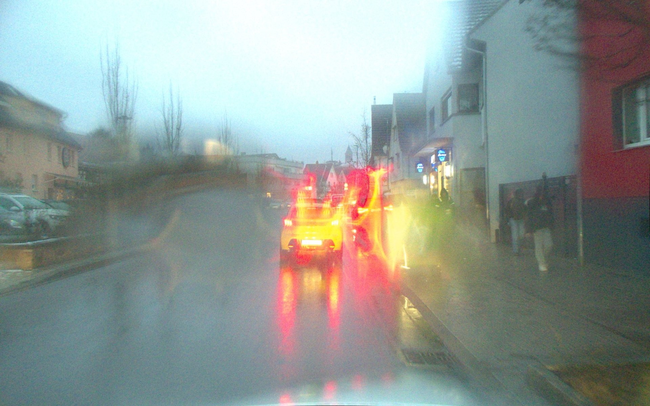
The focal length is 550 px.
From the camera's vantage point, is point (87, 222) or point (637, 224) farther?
point (87, 222)

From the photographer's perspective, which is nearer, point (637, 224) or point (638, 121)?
point (637, 224)

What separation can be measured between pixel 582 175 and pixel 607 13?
907 cm

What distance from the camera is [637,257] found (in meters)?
10.2

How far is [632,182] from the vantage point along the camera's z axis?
33.9ft

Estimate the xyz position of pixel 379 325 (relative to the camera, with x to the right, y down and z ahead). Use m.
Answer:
(0.62, 1.51, 6.87)

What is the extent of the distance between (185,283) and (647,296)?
7.64 meters

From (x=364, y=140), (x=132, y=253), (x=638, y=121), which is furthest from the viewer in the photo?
(x=364, y=140)

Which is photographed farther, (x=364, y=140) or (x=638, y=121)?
(x=364, y=140)

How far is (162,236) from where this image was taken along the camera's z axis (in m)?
19.3

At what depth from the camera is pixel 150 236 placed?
18.0 m

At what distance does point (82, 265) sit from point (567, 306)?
9.60m

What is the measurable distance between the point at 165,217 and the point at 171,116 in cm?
520

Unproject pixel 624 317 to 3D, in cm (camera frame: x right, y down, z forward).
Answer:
(359, 137, 666)

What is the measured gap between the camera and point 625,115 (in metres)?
10.9

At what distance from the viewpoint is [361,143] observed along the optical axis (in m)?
31.0

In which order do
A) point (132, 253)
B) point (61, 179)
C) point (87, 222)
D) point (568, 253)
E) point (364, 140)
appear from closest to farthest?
point (568, 253) → point (132, 253) → point (87, 222) → point (364, 140) → point (61, 179)

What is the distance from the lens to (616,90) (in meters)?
10.8

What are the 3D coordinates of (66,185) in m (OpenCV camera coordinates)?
(-23.79, -1.24, 49.26)

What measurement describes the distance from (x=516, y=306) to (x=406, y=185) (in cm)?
3610

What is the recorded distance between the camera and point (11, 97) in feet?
147

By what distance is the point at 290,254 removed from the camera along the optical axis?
554 inches

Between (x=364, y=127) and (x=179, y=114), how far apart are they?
10.8 m
